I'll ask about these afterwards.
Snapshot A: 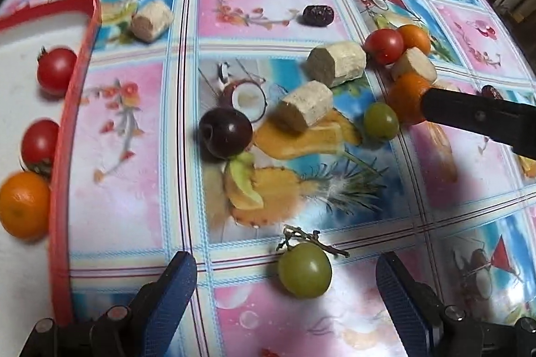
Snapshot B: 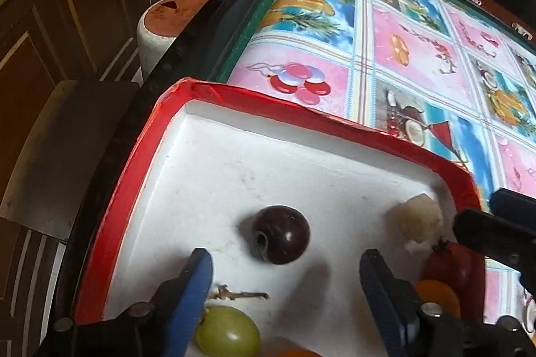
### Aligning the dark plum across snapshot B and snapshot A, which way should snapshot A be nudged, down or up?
Down.

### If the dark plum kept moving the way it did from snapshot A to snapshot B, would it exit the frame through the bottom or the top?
The bottom.

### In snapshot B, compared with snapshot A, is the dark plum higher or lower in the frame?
Lower.

